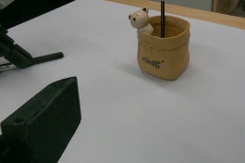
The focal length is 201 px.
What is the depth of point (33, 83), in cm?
34.5
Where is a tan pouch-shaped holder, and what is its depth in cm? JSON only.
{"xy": [164, 48], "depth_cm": 27.7}
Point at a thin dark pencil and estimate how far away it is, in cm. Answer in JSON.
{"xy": [162, 3], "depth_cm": 31.3}
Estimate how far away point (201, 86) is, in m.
0.298
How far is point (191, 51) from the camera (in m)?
0.371
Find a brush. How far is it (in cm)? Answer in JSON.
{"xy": [42, 58], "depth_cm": 39.0}
